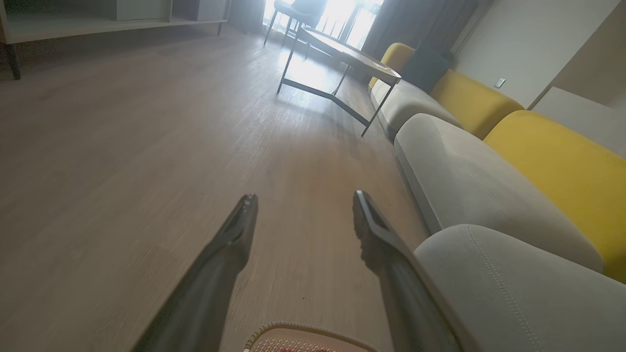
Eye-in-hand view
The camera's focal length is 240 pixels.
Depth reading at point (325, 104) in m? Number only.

1.97

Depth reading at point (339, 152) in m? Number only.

1.39

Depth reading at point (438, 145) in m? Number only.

1.22

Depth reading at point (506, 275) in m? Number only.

0.48

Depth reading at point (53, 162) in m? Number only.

0.66

